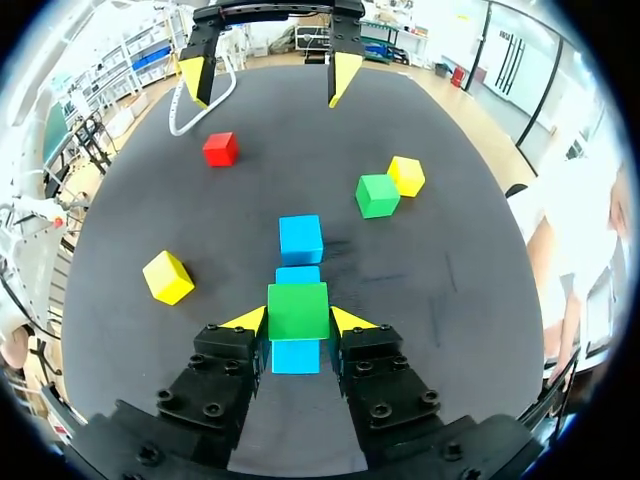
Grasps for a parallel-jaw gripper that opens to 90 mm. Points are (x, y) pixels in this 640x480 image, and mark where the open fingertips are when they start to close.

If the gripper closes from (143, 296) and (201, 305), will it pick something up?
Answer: No

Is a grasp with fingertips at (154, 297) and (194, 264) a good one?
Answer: Yes

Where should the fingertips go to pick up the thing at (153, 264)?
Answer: [[149, 292], [196, 260]]

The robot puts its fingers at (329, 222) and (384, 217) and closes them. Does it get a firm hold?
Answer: No

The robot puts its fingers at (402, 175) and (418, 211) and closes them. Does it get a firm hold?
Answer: No

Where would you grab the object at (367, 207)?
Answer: [[357, 172], [395, 236]]

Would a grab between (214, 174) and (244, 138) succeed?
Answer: Yes

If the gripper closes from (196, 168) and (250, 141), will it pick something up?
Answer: Yes

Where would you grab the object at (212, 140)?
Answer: [[203, 162], [242, 145]]

